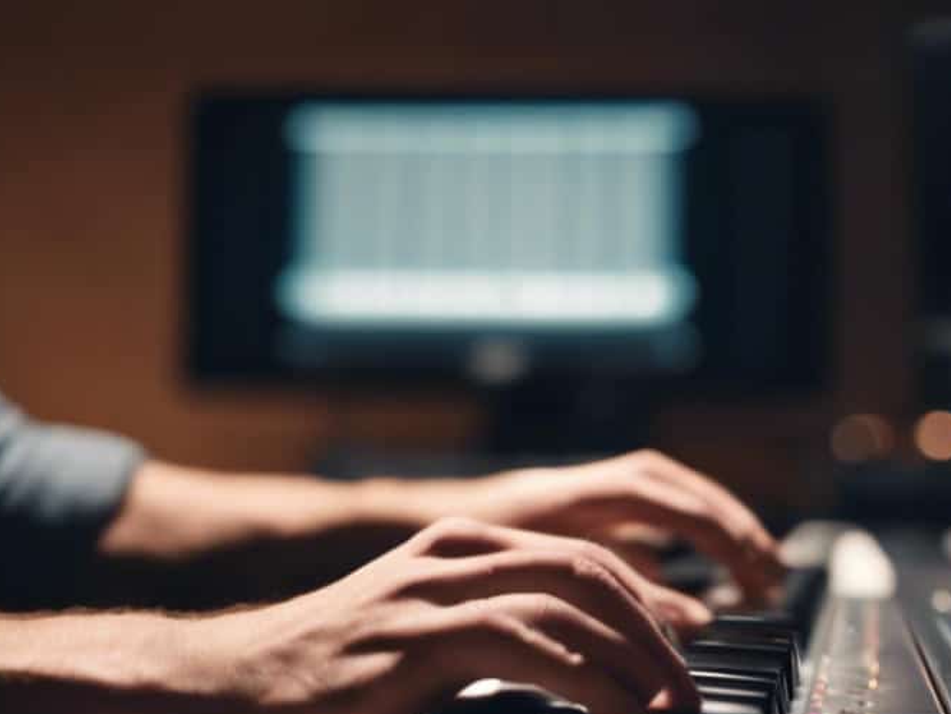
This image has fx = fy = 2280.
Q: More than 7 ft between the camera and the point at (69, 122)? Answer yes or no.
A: Yes
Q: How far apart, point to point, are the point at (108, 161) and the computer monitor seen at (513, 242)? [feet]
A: 1.9 ft
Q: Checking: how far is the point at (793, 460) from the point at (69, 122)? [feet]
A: 3.2 ft
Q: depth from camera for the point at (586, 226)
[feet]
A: 8.0 ft
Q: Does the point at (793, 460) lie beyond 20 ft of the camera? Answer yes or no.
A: No
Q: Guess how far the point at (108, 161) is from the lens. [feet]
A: 9.1 ft
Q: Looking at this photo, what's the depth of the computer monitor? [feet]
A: 8.0 ft
